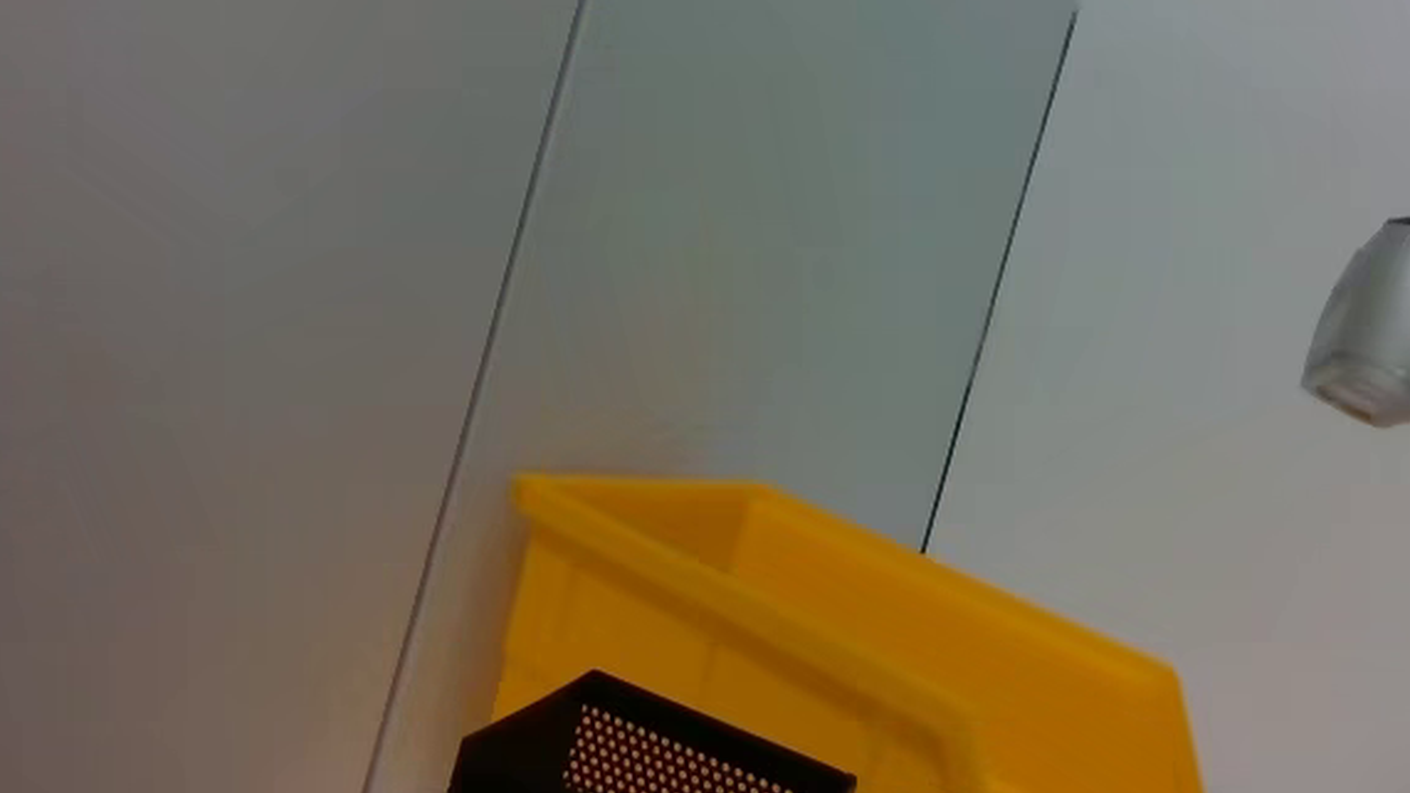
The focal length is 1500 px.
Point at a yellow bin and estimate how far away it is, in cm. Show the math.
Position in the image: (734, 601)
Endpoints: (522, 576), (1186, 730)
Apparent size = √((1186 − 522)² + (730 − 576)²) = 682 px
Physical size ≈ 22.6 cm
Distance = focal length × physical size ÷ apparent size = 1500 × 22.6 ÷ 682 = 49.7 cm
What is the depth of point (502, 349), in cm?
50.9
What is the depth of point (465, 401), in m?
0.50
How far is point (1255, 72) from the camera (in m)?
0.79
